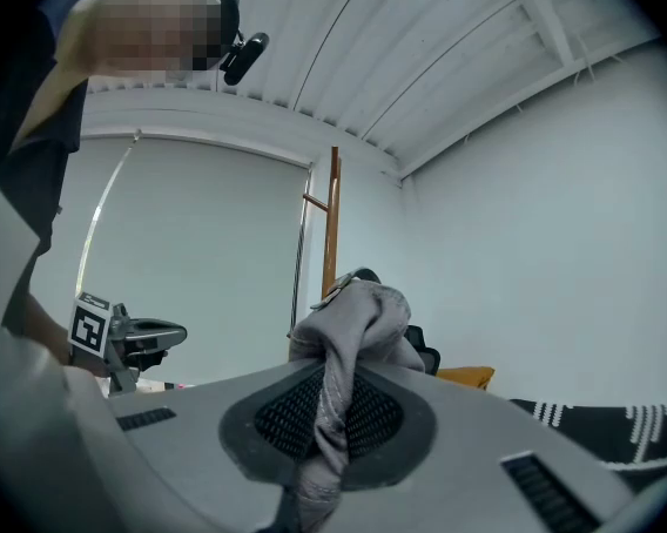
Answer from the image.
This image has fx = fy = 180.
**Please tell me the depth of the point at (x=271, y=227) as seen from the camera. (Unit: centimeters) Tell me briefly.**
In this image, the depth of the point at (x=271, y=227) is roughly 155.0 centimeters.

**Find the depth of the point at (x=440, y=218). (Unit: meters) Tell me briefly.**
The depth of the point at (x=440, y=218) is 1.605 meters.

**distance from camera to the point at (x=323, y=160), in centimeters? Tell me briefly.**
The camera sees the point at (x=323, y=160) at a depth of 160.0 centimeters.

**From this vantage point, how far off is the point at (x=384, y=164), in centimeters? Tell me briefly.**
The camera is separated from the point at (x=384, y=164) by 189.2 centimeters.

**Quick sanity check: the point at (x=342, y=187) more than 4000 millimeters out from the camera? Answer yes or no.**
No

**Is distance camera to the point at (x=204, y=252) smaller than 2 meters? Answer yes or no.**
Yes

